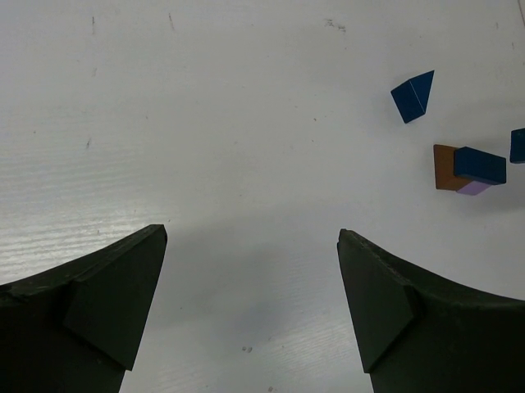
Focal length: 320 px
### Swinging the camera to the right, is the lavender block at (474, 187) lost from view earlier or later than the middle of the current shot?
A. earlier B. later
B

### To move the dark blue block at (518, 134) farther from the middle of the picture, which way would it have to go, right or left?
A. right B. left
A

